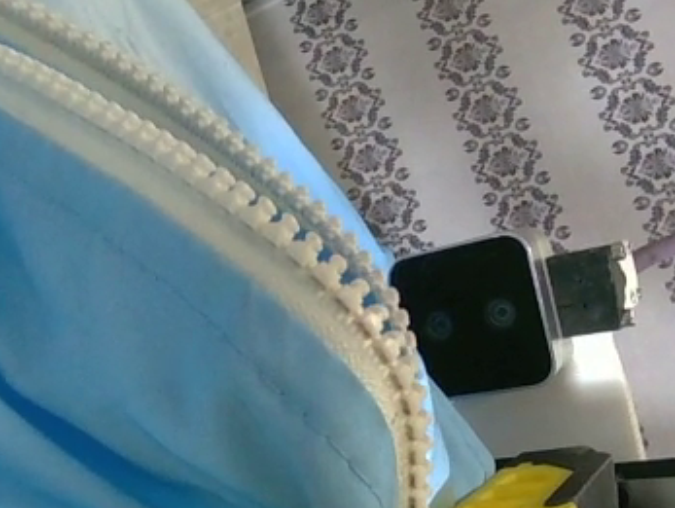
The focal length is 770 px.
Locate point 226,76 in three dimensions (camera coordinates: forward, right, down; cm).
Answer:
(59.1, -8.2, -13.1)

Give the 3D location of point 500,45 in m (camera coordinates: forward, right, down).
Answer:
(0.797, 0.167, -0.211)

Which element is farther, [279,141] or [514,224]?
[514,224]

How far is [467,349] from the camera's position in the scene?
0.713ft

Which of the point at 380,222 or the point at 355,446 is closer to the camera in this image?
the point at 355,446

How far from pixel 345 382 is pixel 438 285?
14.2 centimetres

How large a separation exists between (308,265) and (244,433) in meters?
0.03

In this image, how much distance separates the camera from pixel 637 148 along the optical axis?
732mm

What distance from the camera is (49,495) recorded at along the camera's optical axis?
0.12 m

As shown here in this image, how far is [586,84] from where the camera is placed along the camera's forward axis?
2.490 ft

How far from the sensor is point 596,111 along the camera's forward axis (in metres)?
0.75

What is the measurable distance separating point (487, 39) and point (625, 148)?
182 mm

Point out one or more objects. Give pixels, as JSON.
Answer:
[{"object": "whitish zipper", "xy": [176, 148]}]

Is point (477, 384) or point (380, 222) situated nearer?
point (477, 384)

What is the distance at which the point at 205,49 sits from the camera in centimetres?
58.0

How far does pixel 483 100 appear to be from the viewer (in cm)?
79.4

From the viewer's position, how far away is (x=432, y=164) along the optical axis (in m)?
0.80

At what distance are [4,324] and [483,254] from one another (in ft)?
0.45
